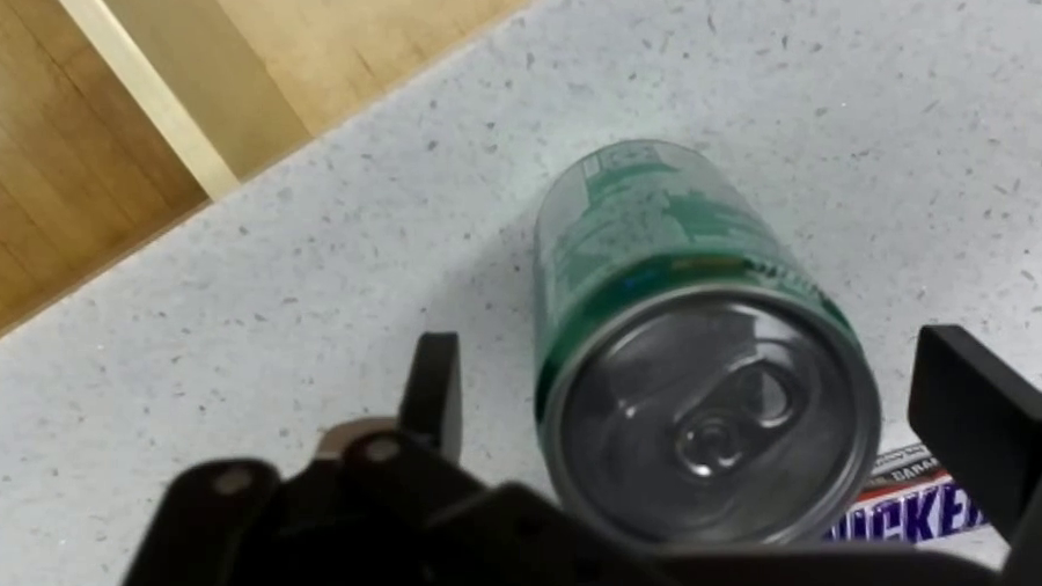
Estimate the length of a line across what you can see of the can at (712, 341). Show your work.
Real size ≈ 5.2 cm
Edge pixels: (536, 343), (857, 340)
Size in pixels = √((857 − 536)² + (343 − 340)²) = 321 px
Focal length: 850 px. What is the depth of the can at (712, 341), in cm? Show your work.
Distance = focal length × real size / size in pixels = 850 × 5.2 / 321 = 13.8 cm
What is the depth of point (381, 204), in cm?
22.4
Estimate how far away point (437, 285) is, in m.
0.23
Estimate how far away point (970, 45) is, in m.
0.22
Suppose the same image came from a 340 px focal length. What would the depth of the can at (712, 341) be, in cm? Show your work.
Distance = focal length × real size / size in pixels = 340 × 5.2 / 321 = 5.5 cm
